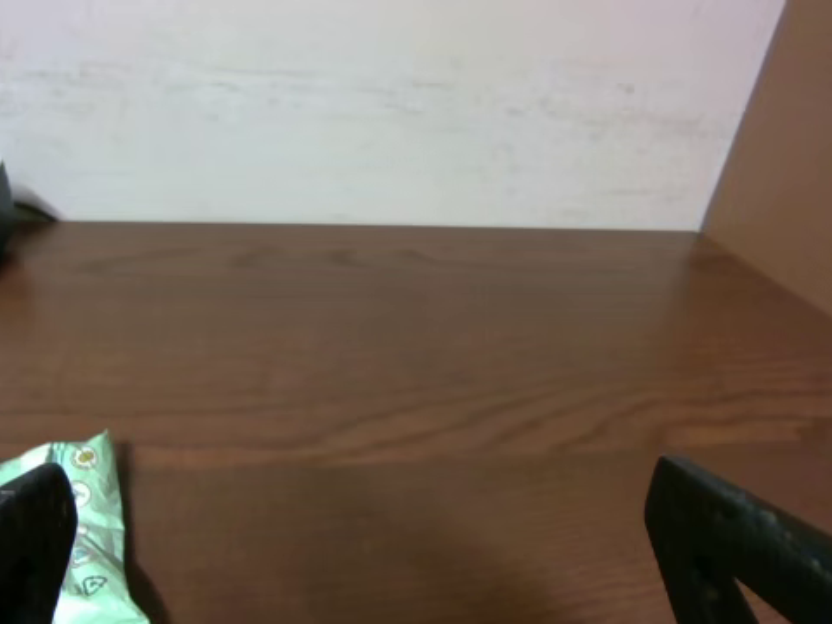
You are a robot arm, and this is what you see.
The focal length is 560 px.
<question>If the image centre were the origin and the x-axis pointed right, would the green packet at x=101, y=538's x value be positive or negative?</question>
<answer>negative</answer>
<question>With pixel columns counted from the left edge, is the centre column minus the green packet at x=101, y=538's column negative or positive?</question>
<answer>positive</answer>
